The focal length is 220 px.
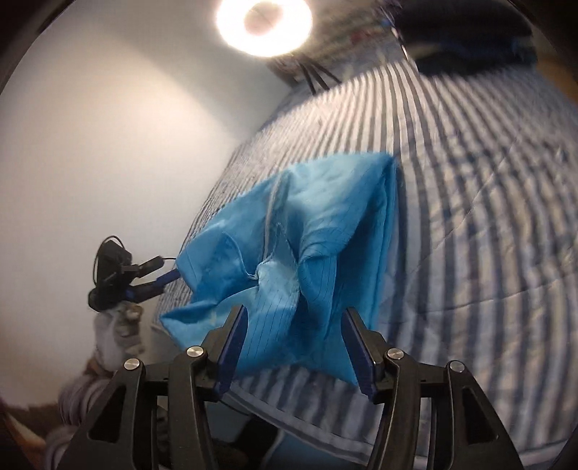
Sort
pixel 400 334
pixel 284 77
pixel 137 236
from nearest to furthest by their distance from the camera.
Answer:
pixel 400 334, pixel 137 236, pixel 284 77

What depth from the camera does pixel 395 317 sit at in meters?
0.161

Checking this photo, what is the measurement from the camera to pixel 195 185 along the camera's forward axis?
2.407ft

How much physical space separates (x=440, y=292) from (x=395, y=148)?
0.183m

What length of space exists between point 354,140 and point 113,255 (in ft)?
1.445

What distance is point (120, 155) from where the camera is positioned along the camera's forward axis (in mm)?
535

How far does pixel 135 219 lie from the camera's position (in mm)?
581

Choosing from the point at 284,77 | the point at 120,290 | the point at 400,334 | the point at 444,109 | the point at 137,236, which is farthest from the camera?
the point at 284,77

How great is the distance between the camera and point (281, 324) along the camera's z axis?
157 millimetres

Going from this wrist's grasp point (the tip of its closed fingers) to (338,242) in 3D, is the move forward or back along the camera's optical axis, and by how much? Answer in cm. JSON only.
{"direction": "forward", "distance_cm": 3.0}

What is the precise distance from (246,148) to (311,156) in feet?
1.273

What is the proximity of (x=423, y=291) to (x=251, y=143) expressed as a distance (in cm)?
66.7

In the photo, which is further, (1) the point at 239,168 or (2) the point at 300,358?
(1) the point at 239,168

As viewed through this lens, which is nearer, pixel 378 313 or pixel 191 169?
pixel 378 313

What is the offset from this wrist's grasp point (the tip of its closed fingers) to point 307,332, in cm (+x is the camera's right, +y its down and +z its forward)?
(1.0, 3.4, 4.2)

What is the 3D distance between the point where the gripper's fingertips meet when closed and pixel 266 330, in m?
0.043

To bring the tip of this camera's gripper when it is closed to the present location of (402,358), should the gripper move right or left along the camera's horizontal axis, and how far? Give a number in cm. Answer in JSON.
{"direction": "right", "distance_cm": 4.0}

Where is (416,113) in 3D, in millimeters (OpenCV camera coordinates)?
(171, -183, 237)

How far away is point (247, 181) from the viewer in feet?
1.688

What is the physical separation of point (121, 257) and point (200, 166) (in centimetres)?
54.5

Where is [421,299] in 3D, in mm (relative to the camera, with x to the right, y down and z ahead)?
(100, 42, 151)

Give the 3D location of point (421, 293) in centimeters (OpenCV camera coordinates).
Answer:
(10.1, 3.8, 15.3)

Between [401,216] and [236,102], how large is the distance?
3.201ft

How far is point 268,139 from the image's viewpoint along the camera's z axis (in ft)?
1.853

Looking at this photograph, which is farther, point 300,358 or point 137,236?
point 137,236

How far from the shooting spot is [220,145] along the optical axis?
0.804 meters

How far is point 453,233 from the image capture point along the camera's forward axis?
0.153m
